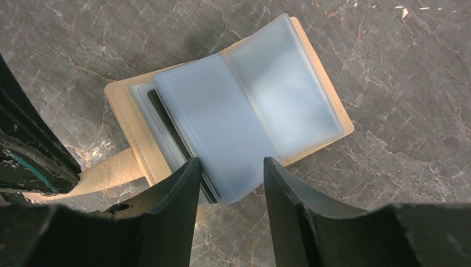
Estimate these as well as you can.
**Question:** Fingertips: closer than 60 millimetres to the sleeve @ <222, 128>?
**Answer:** yes

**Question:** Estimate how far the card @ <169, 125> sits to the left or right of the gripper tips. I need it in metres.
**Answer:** 0.041 metres left

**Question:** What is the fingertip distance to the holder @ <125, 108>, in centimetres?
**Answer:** about 7.7 centimetres

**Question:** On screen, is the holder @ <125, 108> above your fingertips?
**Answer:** yes

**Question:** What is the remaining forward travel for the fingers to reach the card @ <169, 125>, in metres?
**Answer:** about 0.022 metres

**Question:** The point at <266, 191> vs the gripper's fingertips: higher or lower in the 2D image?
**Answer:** lower

